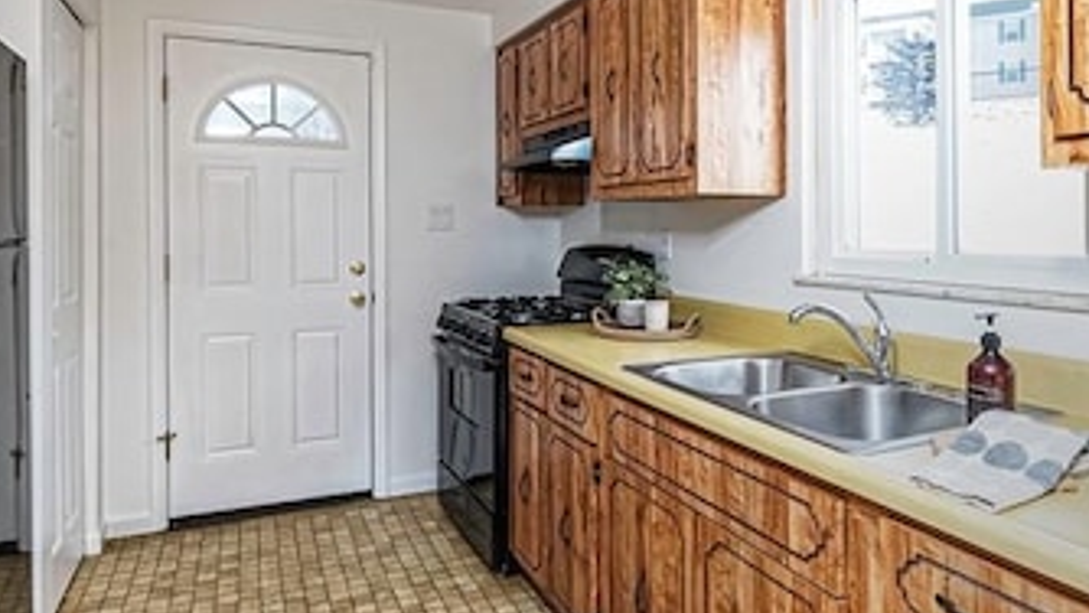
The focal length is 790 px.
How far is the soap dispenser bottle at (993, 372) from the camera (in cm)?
164.1
